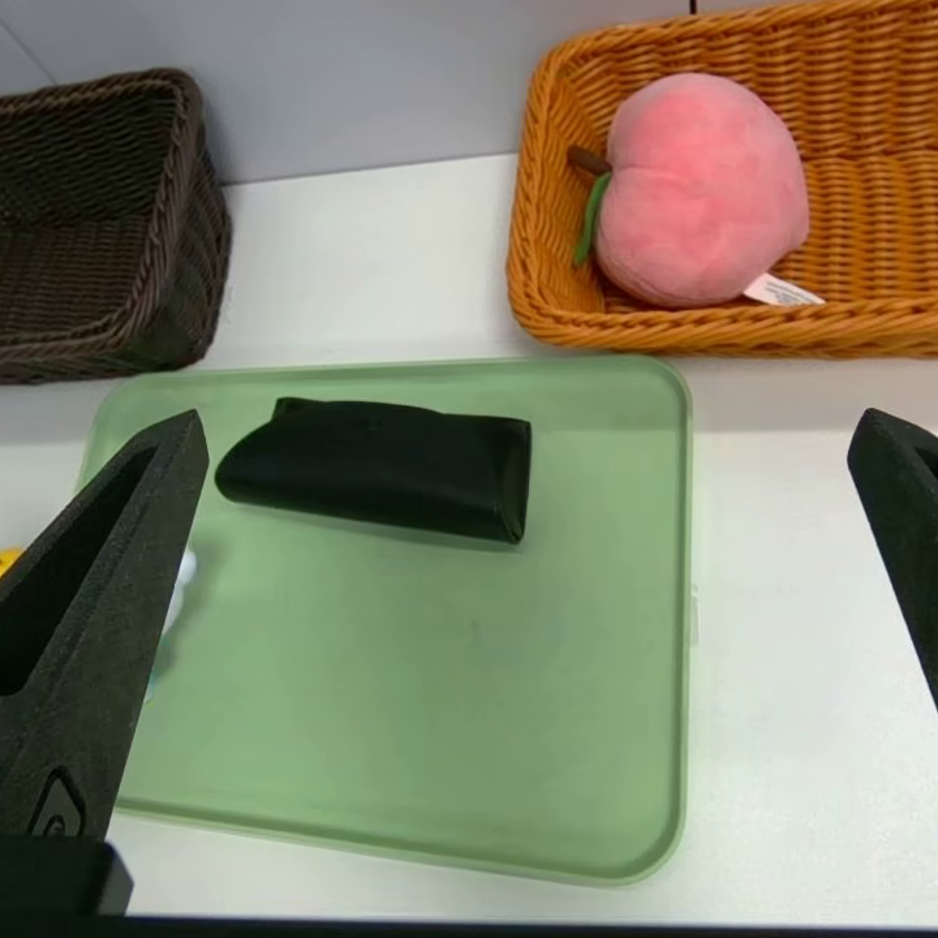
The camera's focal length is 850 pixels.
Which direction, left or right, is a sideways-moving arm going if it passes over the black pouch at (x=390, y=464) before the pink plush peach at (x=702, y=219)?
right
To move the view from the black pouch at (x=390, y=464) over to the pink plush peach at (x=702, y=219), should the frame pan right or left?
right
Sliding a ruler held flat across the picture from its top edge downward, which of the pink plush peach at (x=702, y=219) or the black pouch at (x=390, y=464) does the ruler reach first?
the pink plush peach
